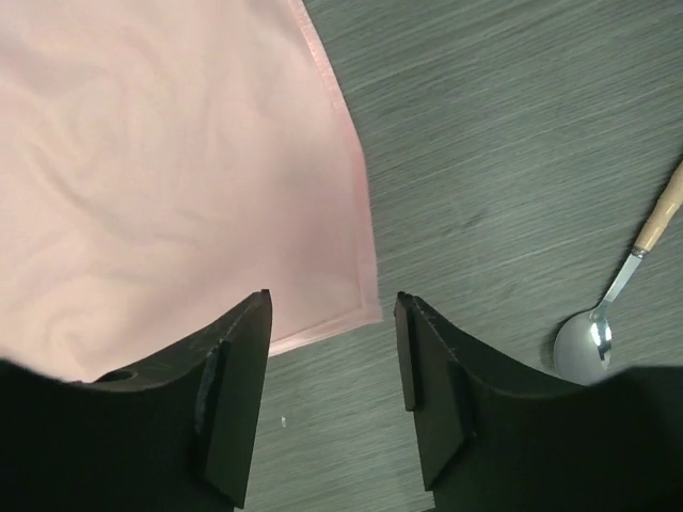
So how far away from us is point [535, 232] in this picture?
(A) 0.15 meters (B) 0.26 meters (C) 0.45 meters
(B)

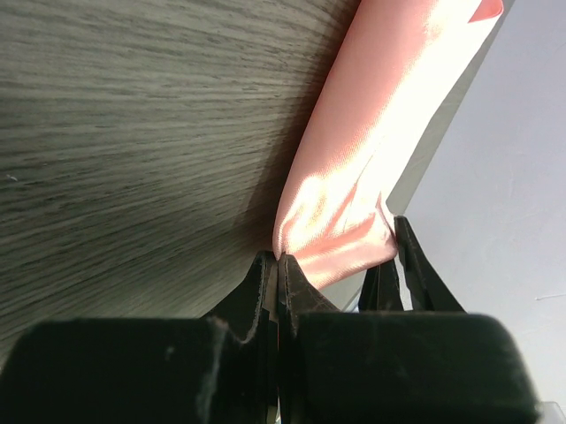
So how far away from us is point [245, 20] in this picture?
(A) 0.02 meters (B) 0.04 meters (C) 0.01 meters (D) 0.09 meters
(D)

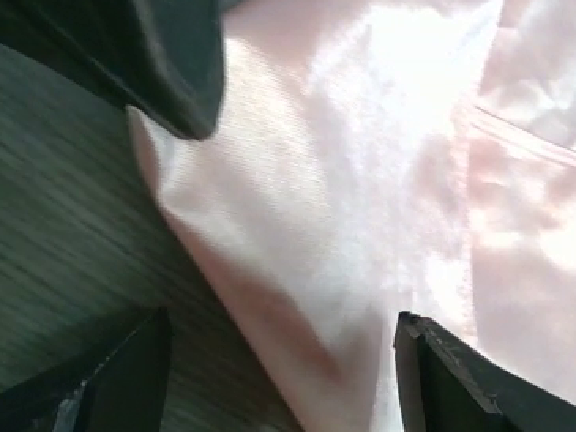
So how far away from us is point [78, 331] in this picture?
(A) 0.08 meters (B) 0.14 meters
(B)

